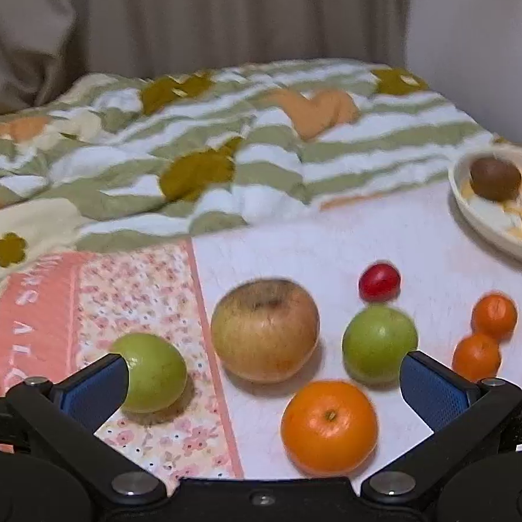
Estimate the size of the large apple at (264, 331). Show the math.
Real size ≈ 6.9 cm
Opposite edges: (210, 331), (319, 331)
Apparent size = 319 - 210 = 109 px
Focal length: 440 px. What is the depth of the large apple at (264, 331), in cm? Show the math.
Depth = focal length × real size / apparent size = 440 × 6.9 / 109 = 27.9 cm
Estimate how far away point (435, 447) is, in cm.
7.1
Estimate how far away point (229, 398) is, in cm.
29.1
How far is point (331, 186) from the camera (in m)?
0.803
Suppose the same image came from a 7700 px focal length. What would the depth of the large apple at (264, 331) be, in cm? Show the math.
Depth = focal length × real size / apparent size = 7700 × 6.9 / 109 = 487.4 cm
